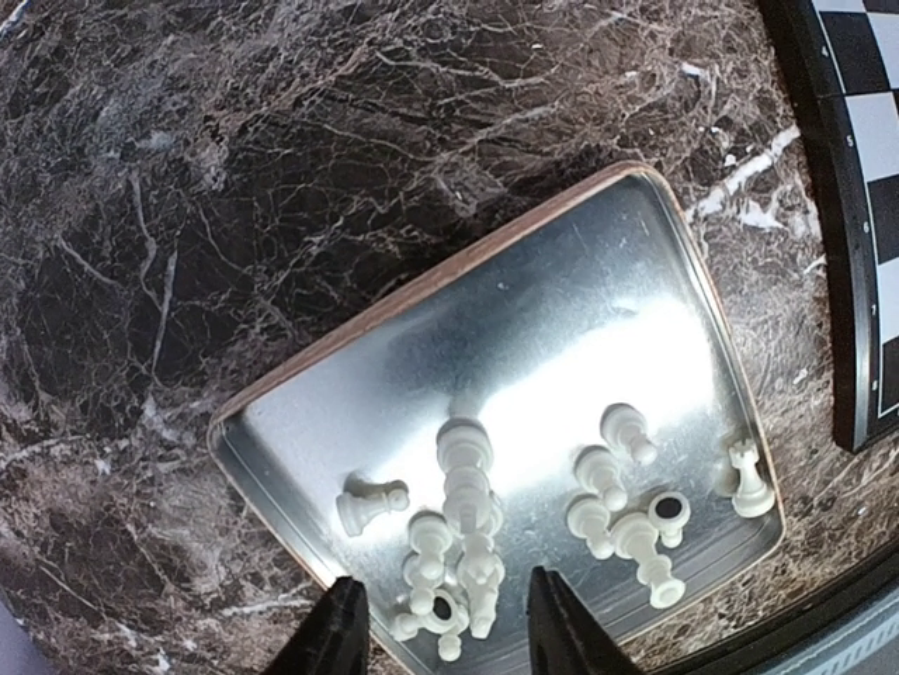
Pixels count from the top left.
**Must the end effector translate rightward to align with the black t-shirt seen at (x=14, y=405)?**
not found

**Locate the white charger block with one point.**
no white charger block in this image

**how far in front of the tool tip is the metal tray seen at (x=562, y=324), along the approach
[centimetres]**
7.5 cm

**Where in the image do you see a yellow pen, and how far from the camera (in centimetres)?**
not in this picture

